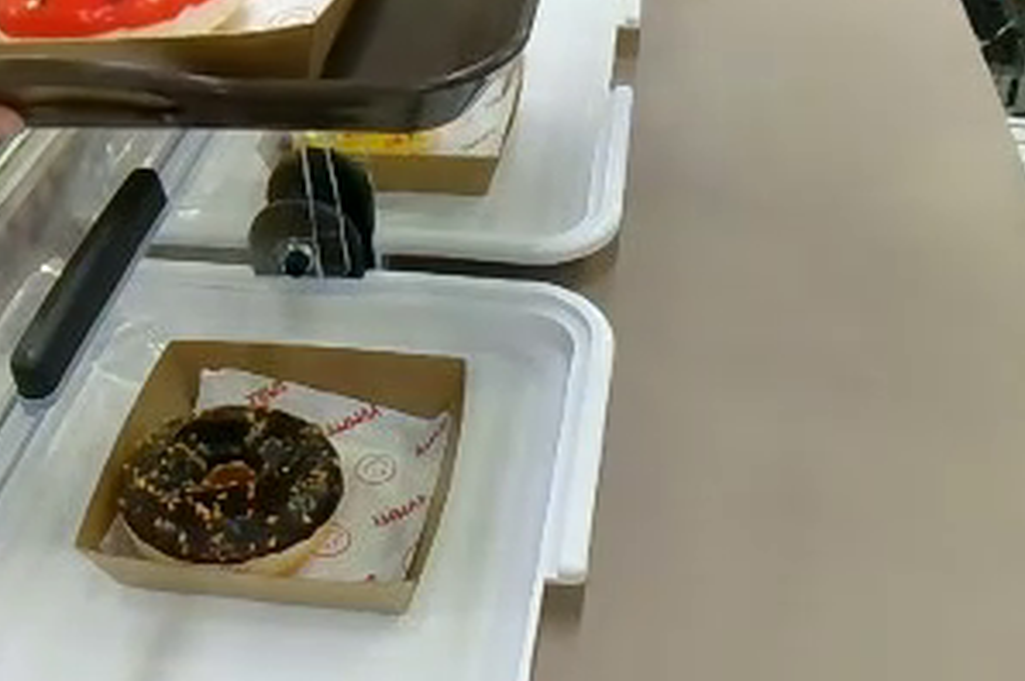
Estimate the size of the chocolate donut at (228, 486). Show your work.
Physical size ~ 9.1 cm
Opposite edges: (125, 476), (337, 498)
Size in the image = sqrt((337 - 125)**2 + (498 - 476)**2) = 213 px
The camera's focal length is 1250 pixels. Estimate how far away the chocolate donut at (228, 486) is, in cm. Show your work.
Distance from the camera = focal length * physical size / size in the image = 1250 * 9.1 / 213 = 53.4 cm
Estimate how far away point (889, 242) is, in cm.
66.6
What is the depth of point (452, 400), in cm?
56.0
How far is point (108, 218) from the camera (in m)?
0.349
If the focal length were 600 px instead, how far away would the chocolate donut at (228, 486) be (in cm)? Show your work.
Distance from the camera = focal length * physical size / size in the image = 600 * 9.1 / 213 = 25.6 cm
